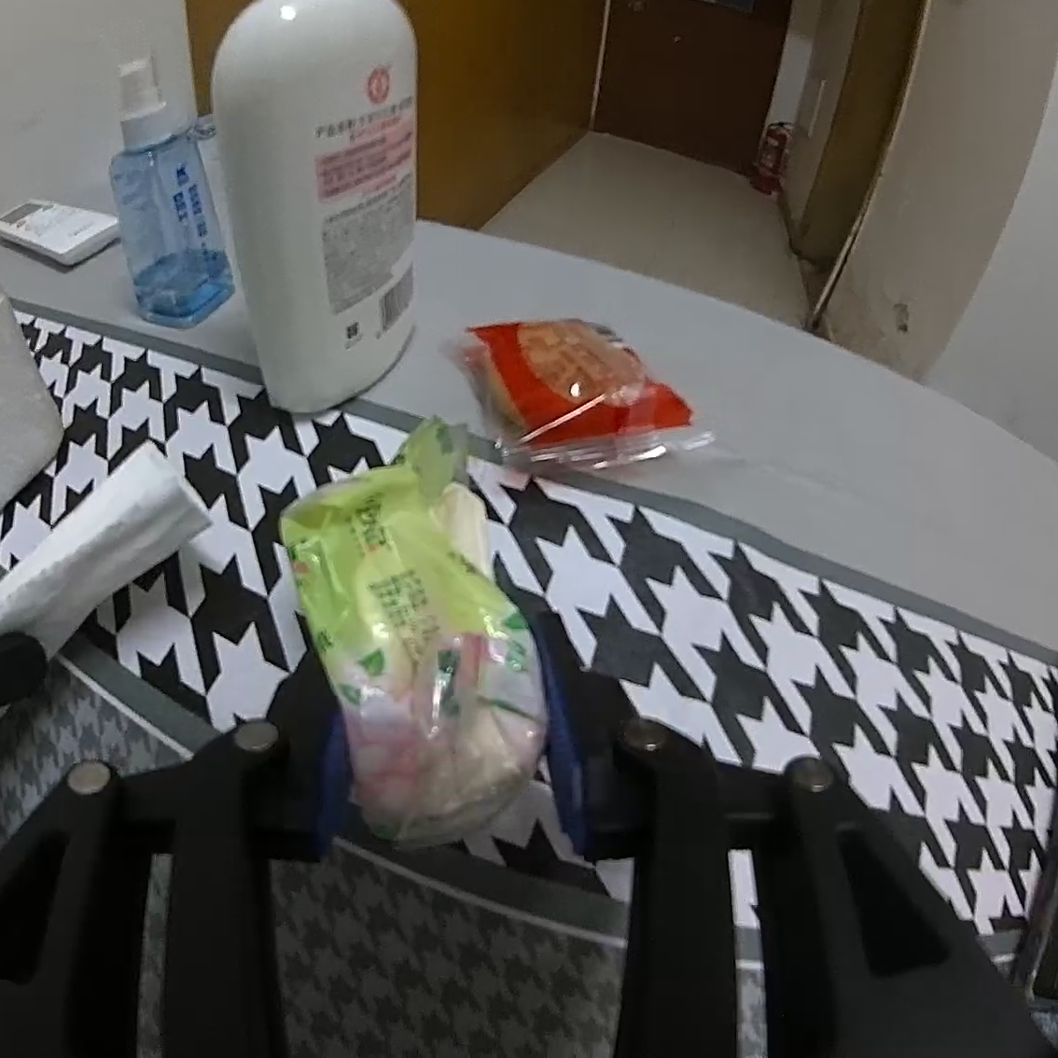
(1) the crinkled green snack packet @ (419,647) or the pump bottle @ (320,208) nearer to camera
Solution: crinkled green snack packet
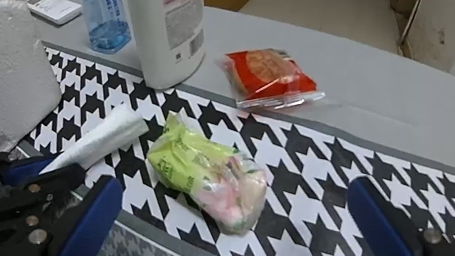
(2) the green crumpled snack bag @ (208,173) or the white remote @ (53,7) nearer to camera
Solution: green crumpled snack bag
